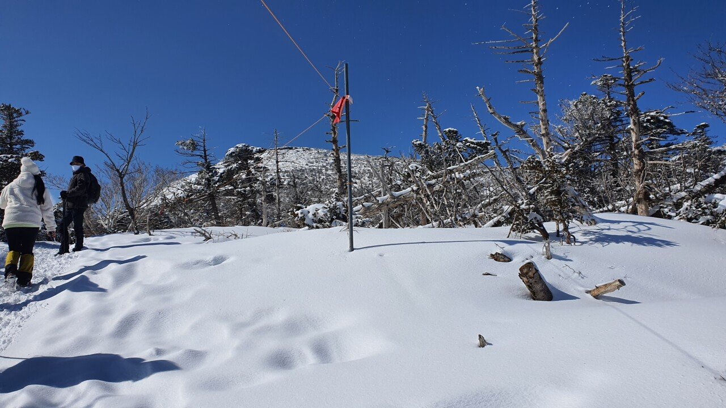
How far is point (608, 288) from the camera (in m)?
3.02
